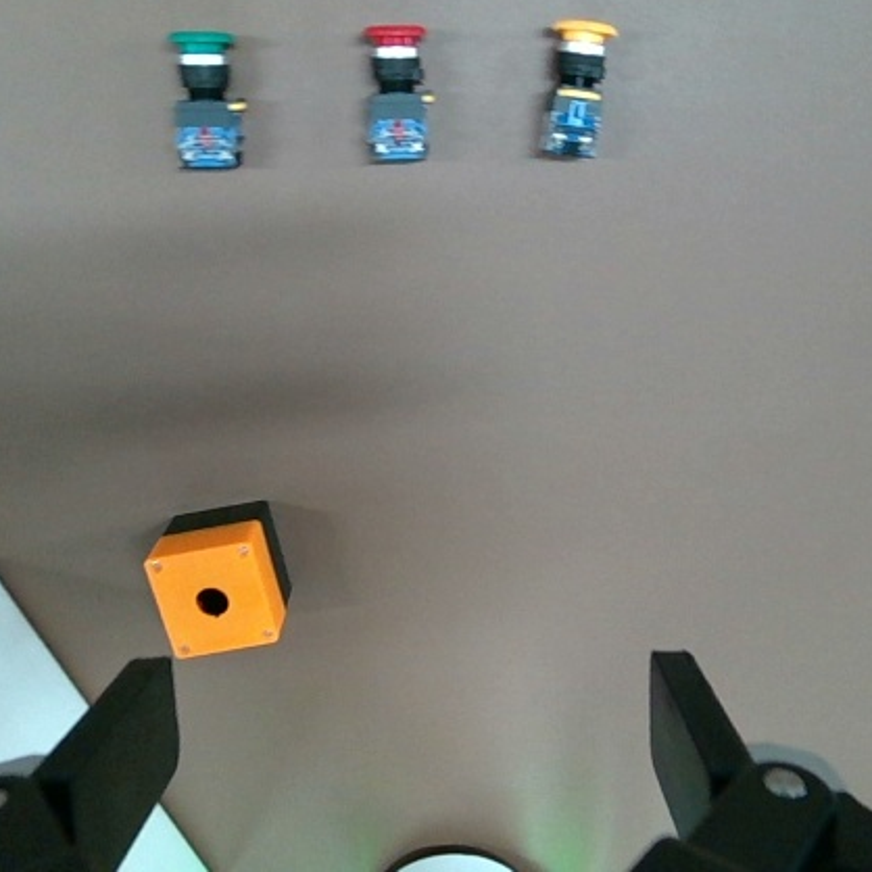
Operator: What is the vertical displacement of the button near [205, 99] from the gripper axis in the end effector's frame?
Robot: Should be 7.3in up.
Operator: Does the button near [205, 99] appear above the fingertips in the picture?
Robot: Yes.
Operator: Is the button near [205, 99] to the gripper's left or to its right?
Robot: It's left for the button near [205, 99].
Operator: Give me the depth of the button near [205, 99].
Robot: It's about 18.8in away.
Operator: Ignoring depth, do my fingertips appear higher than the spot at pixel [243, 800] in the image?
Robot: Yes.
